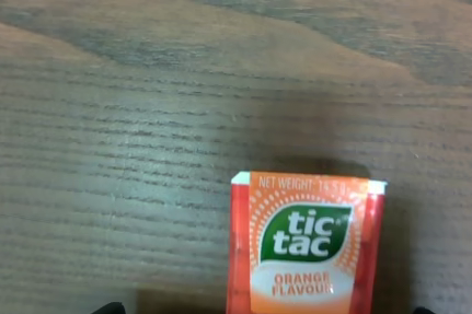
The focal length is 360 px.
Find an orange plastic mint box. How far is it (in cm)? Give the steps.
Location: (304, 217)
Opposite edges: (229, 282), (371, 288)
Span in the image = √((371 − 229)² + (288 − 282)²) = 142 px
Physical span ≈ 3.4 cm
Distance from the camera = focal length × physical span ÷ span in the image = 360 × 3.4 ÷ 142 = 8.6 cm
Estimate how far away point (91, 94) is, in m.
0.10
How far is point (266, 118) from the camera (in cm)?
9.8
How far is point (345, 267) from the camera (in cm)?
8.3
